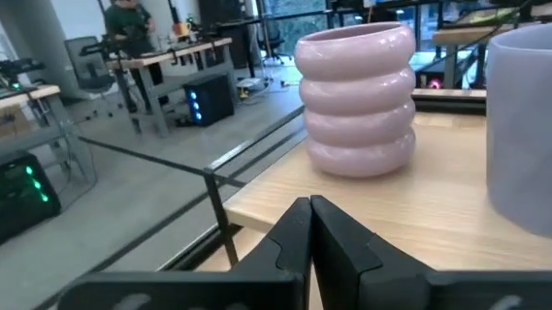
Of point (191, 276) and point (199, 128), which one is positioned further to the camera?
point (199, 128)

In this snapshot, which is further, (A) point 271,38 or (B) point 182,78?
(A) point 271,38

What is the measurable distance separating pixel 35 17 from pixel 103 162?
272.0cm

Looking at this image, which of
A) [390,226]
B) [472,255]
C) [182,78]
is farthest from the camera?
[182,78]

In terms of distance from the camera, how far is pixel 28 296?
1623 mm

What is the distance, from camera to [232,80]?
3.562 meters

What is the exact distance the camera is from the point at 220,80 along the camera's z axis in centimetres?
346.0

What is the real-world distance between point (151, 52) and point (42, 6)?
80.79 inches

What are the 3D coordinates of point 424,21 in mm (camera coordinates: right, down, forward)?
(1720, -1546, 3596)

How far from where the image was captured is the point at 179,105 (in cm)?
377.9

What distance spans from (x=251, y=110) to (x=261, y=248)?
377.6 cm

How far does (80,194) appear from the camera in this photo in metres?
2.574

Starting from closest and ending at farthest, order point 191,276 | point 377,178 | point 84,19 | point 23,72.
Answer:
point 191,276, point 377,178, point 23,72, point 84,19

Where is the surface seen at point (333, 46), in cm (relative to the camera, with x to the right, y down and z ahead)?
(3.8, -7.3, 20.9)

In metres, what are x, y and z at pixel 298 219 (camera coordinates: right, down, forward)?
(0.006, 0.017, 0.085)

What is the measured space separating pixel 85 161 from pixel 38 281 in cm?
134.1

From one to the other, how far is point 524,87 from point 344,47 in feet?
0.333

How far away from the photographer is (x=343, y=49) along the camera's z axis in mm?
205

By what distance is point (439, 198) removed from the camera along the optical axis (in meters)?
0.212

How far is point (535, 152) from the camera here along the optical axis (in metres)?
0.151

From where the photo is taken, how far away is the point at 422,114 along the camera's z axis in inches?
29.15

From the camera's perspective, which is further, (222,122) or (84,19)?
(84,19)

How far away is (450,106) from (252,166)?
1920mm
